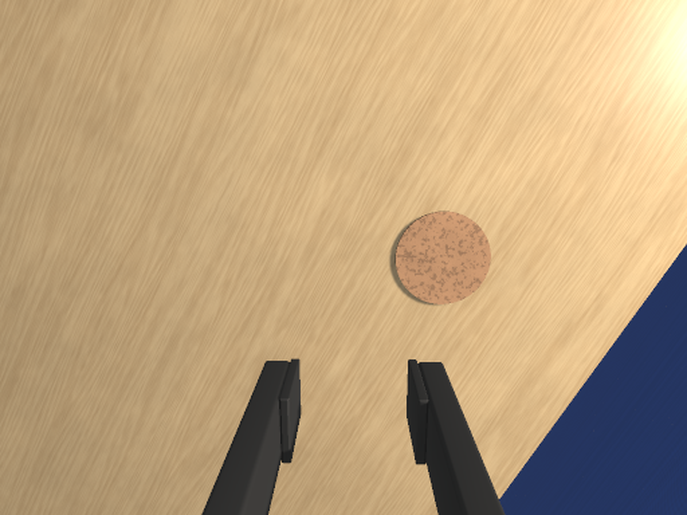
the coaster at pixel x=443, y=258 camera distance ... 42.0 cm
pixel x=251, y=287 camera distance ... 43.6 cm
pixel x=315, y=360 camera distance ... 44.9 cm
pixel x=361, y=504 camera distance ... 48.0 cm
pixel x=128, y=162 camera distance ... 41.6 cm
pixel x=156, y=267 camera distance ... 43.5 cm
